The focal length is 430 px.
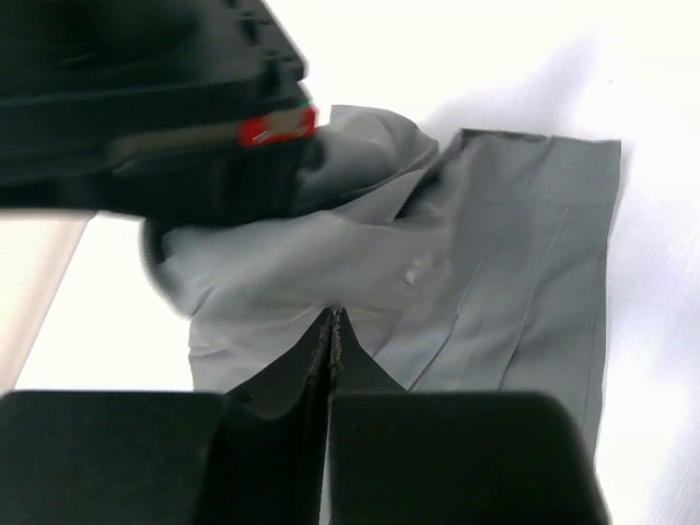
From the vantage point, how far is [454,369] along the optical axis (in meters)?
0.31

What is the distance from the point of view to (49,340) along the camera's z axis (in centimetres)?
55.4

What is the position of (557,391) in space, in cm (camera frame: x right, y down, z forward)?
(13.8, 8.3, 28.5)

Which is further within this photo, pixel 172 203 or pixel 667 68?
pixel 667 68

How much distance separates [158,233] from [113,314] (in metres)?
0.43

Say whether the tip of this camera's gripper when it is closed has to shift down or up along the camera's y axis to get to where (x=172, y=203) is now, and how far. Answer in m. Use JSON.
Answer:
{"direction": "up", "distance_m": 0.037}

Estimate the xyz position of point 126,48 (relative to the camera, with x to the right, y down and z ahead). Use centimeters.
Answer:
(-4.6, -4.5, 8.7)

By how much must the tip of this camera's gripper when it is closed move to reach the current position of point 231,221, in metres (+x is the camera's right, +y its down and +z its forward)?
(-0.037, -0.033, 0.007)

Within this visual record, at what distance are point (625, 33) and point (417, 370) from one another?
29.1 centimetres

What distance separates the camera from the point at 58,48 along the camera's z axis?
83mm

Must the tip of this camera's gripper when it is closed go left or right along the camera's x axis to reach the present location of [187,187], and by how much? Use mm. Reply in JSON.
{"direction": "left", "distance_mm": 45}

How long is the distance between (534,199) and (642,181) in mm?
70

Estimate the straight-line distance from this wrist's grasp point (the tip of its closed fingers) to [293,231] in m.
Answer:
0.03

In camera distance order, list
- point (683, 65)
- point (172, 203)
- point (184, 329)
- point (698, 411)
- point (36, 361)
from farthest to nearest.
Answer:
point (36, 361)
point (184, 329)
point (683, 65)
point (698, 411)
point (172, 203)

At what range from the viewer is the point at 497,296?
0.31 meters

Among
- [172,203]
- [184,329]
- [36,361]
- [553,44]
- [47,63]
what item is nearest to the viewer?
[47,63]

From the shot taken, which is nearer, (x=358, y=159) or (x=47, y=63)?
(x=47, y=63)

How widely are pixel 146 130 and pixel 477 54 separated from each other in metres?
0.34

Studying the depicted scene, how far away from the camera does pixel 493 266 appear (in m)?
0.31

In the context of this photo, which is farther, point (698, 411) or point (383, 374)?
point (698, 411)

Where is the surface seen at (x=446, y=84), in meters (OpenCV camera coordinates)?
(0.083, -0.157, 0.368)

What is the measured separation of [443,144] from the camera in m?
0.36

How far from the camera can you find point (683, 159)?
283 mm

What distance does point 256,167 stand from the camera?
0.455ft

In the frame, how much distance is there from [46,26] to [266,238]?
8.6cm

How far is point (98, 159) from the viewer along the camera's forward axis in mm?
97

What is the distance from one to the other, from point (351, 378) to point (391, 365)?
0.25 m
